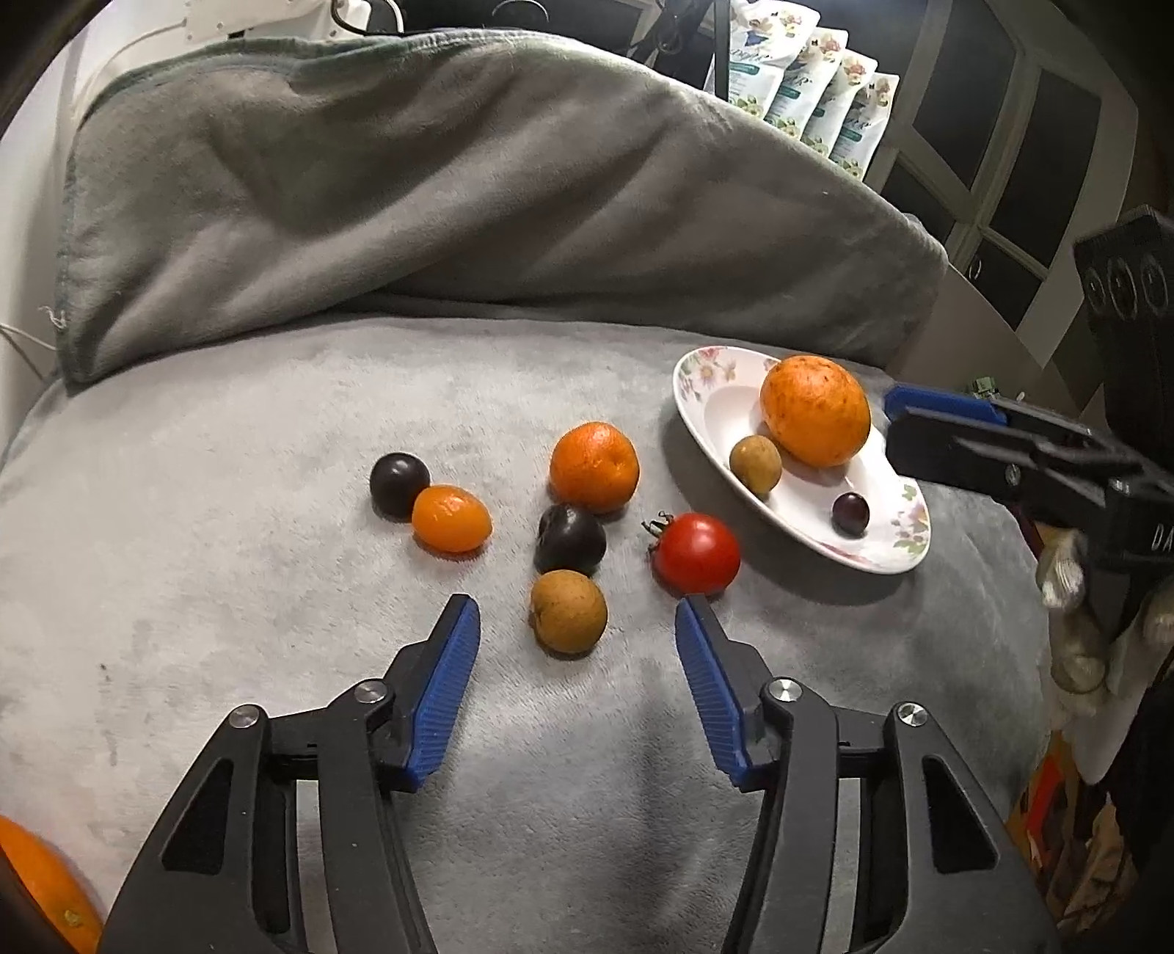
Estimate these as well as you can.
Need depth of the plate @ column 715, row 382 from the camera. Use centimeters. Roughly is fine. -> 26 cm
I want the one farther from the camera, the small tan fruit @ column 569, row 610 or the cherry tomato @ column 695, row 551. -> The cherry tomato
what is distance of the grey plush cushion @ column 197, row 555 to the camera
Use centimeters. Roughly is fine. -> 12 cm
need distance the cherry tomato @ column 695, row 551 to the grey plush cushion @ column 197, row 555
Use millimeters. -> 189 mm
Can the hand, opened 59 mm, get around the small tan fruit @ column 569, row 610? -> Yes
